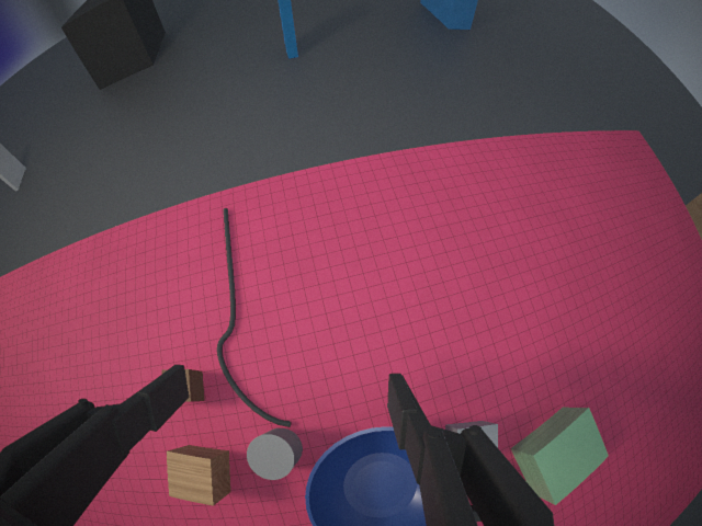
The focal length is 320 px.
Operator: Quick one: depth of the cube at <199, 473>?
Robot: 19.9 centimetres
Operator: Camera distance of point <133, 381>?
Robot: 26.3 centimetres
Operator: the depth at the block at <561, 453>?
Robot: 19.9 centimetres
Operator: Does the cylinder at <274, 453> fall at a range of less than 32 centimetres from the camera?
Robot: yes
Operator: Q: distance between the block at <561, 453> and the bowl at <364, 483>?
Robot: 17.2 centimetres
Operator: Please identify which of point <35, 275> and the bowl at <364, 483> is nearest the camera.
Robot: the bowl at <364, 483>
